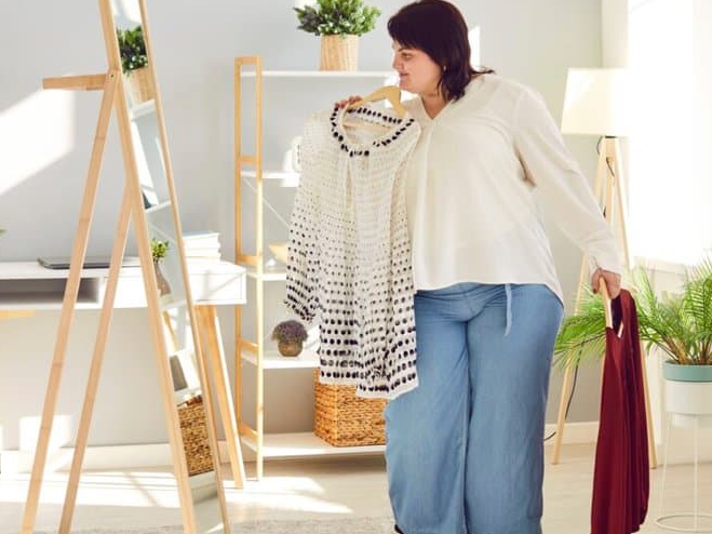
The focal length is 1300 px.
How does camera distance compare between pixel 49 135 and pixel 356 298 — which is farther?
pixel 49 135

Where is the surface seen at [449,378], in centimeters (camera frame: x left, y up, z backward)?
(-22, -26, -306)

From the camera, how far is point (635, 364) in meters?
2.96

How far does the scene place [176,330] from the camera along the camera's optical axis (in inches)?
162

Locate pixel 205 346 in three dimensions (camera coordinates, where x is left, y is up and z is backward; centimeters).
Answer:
(53, -28, -463)

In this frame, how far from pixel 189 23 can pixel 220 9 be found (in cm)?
13

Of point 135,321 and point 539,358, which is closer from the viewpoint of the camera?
point 539,358

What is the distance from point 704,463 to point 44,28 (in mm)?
2918

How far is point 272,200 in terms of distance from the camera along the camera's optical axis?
16.4ft

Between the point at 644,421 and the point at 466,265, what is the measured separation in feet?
1.76

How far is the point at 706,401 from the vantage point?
388cm

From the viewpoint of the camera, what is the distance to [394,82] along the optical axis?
5.14 m

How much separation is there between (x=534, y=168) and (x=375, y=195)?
0.38 meters

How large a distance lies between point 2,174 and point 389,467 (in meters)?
2.23

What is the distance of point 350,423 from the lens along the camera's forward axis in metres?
4.77

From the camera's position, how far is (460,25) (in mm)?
3052

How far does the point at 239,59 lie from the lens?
4.72 m

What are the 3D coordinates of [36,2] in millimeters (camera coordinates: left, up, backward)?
(1169, 966, -4763)

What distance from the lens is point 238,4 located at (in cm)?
493

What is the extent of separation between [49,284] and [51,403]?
181 centimetres

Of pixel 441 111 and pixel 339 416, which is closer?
pixel 441 111
